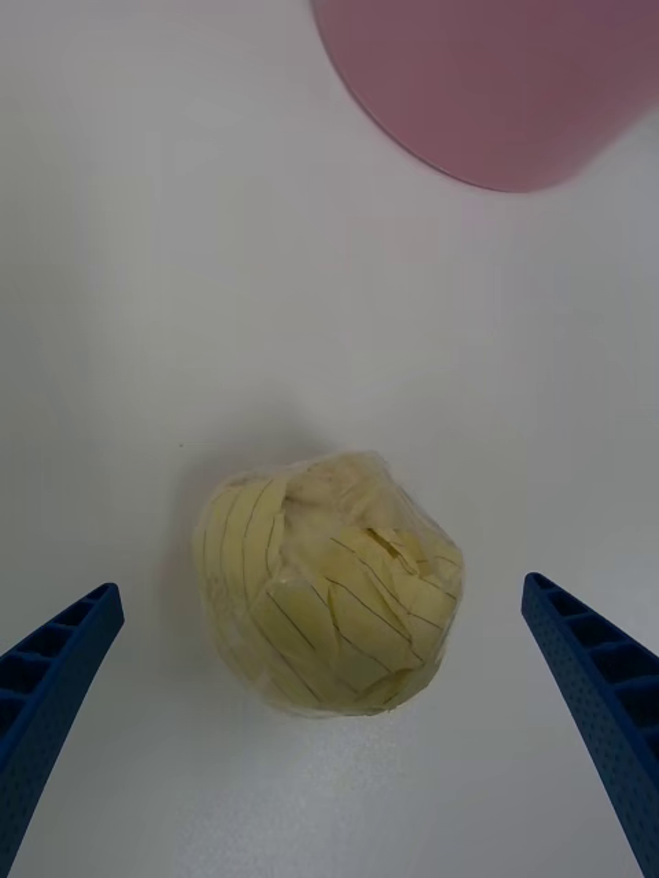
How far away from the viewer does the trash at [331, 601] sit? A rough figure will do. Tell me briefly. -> 11cm.
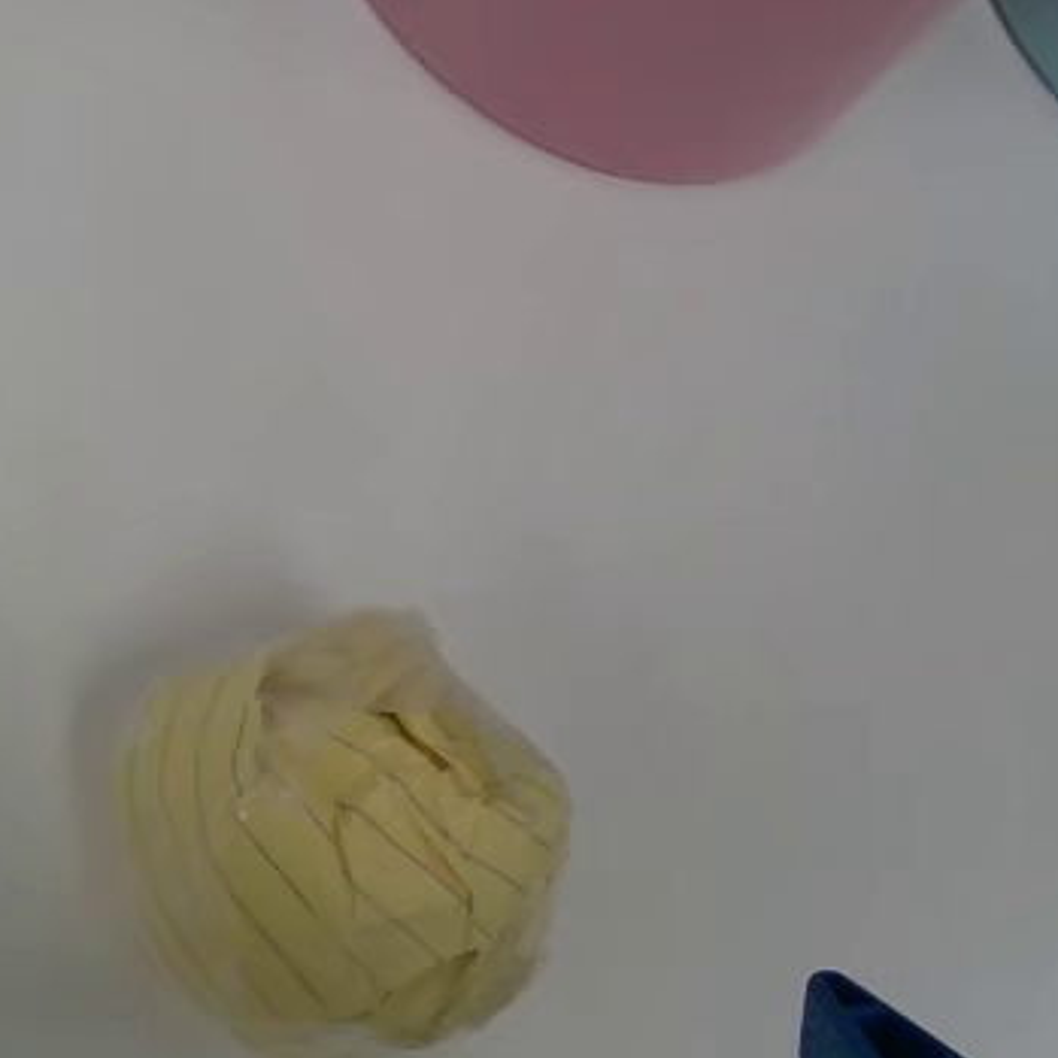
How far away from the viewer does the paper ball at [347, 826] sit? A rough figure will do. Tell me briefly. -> 15cm.
